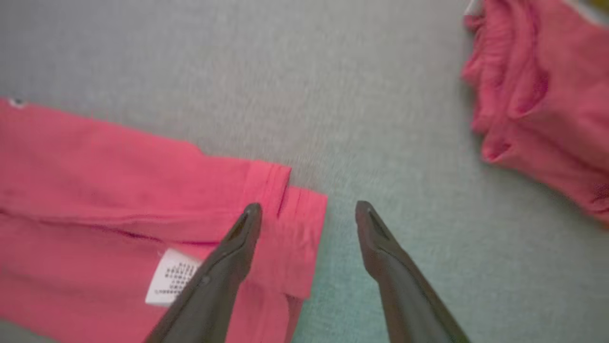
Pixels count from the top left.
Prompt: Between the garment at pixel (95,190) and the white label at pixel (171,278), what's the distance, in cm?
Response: 7.7 cm.

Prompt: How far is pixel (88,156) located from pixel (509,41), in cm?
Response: 28.0 cm.

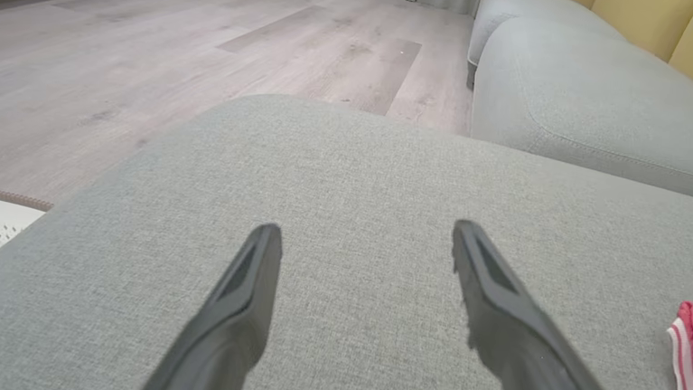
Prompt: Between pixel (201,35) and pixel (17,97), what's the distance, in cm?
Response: 83.9 cm.

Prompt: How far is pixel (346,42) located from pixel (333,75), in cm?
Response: 53.0 cm.

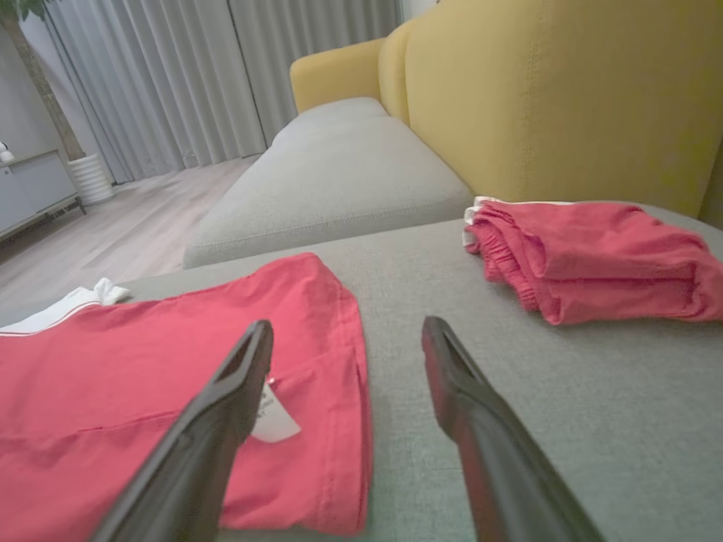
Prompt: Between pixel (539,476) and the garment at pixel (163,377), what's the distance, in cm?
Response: 26.5 cm.

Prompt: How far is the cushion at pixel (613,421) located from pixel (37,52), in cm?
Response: 445.7 cm.

